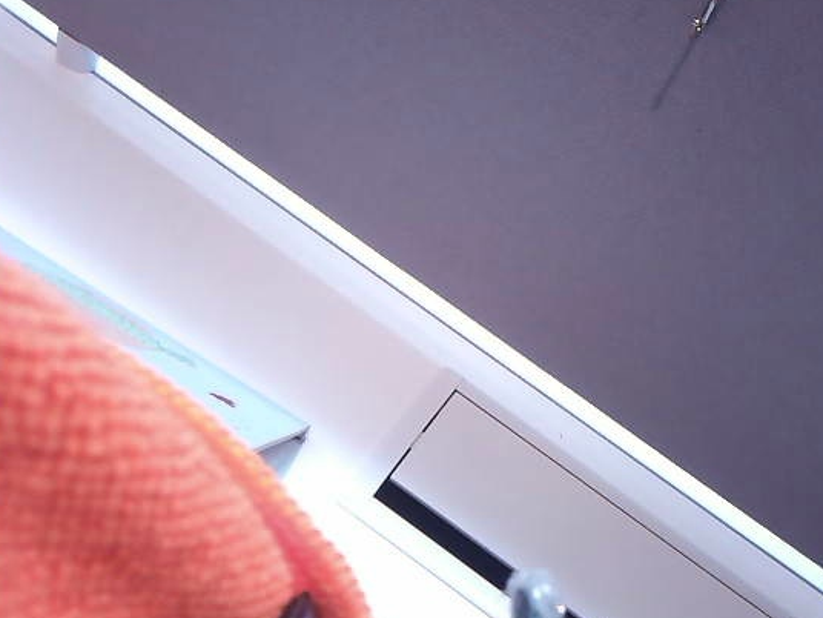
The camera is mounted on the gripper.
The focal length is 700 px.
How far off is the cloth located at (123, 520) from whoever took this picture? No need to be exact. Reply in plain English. 7 centimeters.
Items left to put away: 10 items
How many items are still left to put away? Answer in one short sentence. There are 10 items left to put away.
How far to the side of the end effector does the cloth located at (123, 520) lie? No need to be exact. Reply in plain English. About 3 centimeters to the left.
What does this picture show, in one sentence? A tilted close-up view shows blurry orange-red textured fabric in front of a white structure with a rectangular panel and a pale blue object, beside a large dark grey surface.
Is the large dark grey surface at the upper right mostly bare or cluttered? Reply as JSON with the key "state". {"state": "bare"}
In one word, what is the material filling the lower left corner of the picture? Fabric
